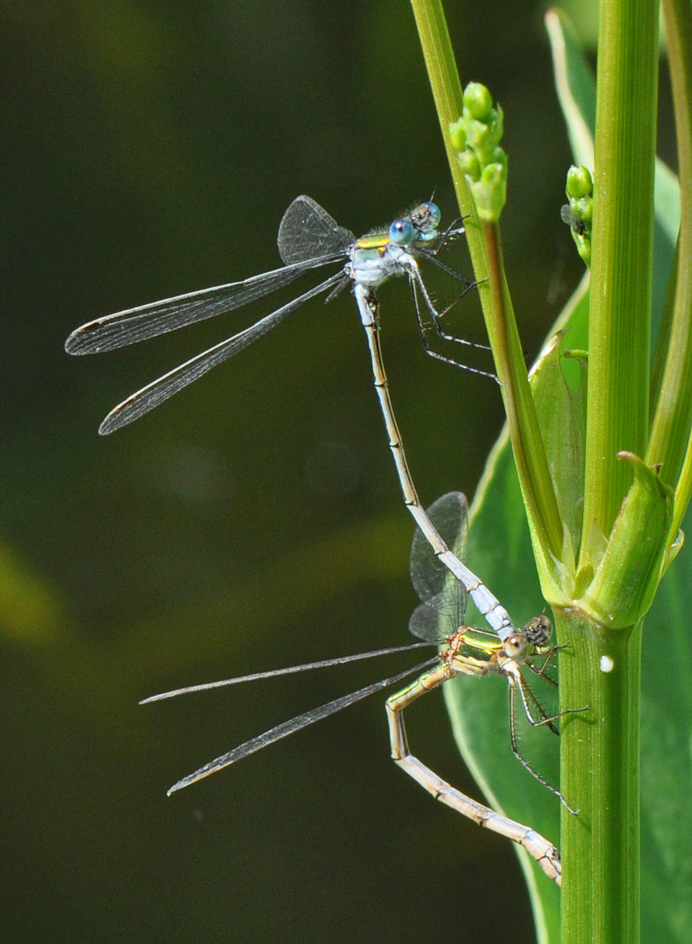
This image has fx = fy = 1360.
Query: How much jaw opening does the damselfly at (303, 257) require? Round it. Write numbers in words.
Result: four centimetres
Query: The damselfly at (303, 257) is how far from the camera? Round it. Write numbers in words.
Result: eleven centimetres
